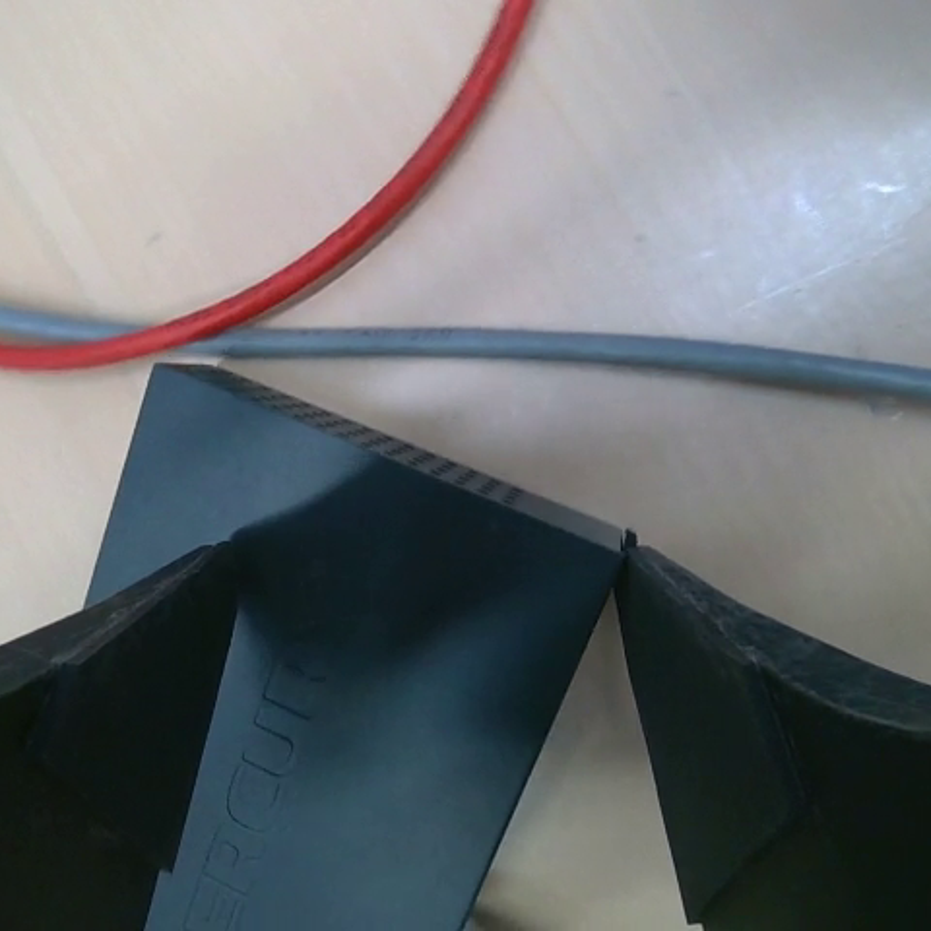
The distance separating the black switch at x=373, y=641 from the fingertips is 2 centimetres.
